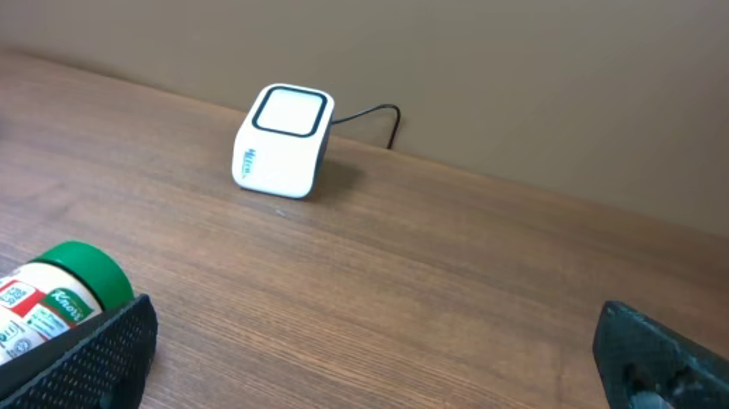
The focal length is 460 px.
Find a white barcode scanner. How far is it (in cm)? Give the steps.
Pixel: (284, 130)
Opposite edges: (238, 130), (325, 148)
Size in the image = sqrt((325 - 238)**2 + (148 - 130)**2) = 89 px
True size ~ 9.4 cm
Depth = focal length * true size / size in the image = 460 * 9.4 / 89 = 48.6 cm
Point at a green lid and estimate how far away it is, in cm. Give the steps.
Pixel: (75, 256)
Opposite edges: (81, 281), (101, 251)
Size in the image = sqrt((101 - 81)**2 + (281 - 251)**2) = 36 px
True size ~ 2.2 cm
Depth = focal length * true size / size in the image = 460 * 2.2 / 36 = 28.1 cm
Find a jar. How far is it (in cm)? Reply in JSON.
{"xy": [72, 284], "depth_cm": 25.8}
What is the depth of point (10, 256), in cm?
35.3
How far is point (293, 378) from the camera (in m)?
0.298
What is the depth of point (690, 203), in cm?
57.6
